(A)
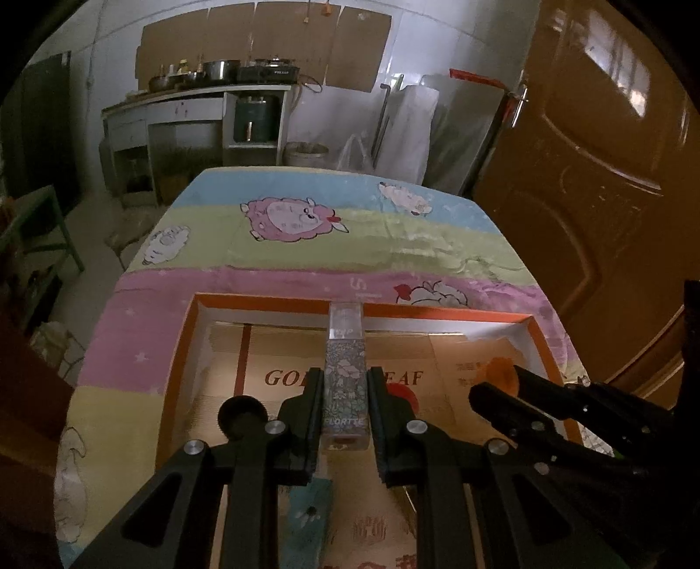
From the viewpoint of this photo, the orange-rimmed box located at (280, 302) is 179 millimetres away.
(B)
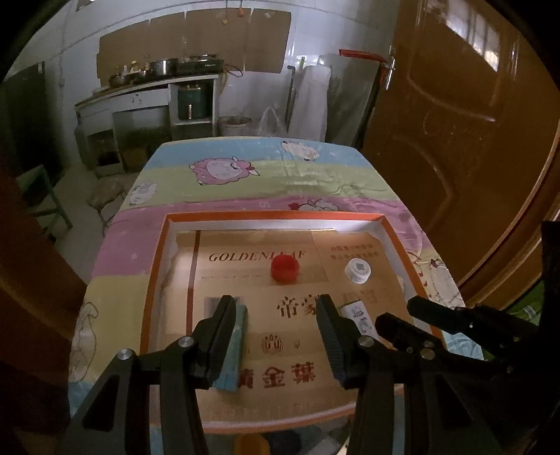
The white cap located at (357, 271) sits 232 millimetres from the camera.
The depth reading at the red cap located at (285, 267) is 225 millimetres.
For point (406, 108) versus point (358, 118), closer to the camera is point (406, 108).
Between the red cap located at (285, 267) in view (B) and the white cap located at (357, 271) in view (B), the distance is 83 millimetres.
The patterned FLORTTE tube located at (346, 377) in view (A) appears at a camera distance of 114 millimetres.
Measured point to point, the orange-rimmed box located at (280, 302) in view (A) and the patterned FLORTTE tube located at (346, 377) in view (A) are 86 millimetres apart.
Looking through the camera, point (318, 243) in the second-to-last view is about 280 millimetres away.
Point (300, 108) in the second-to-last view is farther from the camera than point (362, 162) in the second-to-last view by 320 millimetres.
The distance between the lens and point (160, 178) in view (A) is 1239 millimetres.
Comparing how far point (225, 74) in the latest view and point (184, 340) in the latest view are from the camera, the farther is point (225, 74) in the latest view.
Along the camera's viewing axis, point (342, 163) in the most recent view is 457 millimetres out.
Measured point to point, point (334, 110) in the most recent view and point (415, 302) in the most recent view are 1626 millimetres apart.
